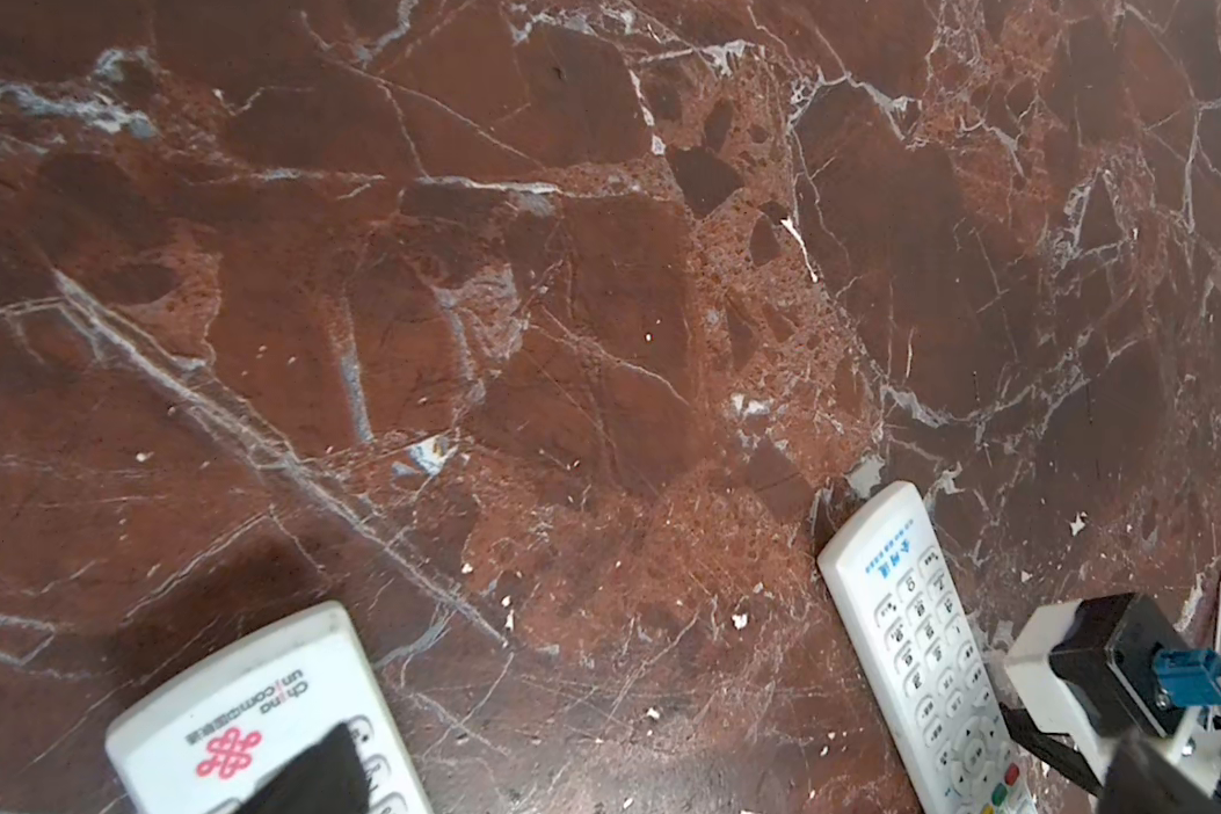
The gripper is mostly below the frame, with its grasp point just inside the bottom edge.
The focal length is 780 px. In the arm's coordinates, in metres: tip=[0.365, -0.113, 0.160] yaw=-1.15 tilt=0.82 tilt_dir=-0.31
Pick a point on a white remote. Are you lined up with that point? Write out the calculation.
White remote: at (881, 564)
Where the gripper would land if lowered straight down: (401, 593)
Gap right in the picture ≈ 0.165 m
Gap up in the picture ≈ -0.005 m, after correcting for the viewing angle (in raw pixels, the point is above the landing spot)
Picture right, in the arm's axes = (cos(yaw), sin(yaw)) = (cos(-1.15), sin(-1.15)) = (0.408, -0.913)
Picture up, in the arm's axes = (-sin(yaw), cos(yaw)) = (0.913, 0.408)
Move = gap right × picture right + gap up × picture up = 0.165 × (0.408, -0.913) + (-0.005) × (0.913, 0.408) = (0.063, -0.153) m
Target = tip + move = (0.365, -0.113) + (0.063, -0.153) = (0.428, -0.266) m
Length of the move = √(0.063² + (-0.153)²) = 0.165 m
Lined up (within 0.02 m)? 0.165 ≥ 0.02, so no
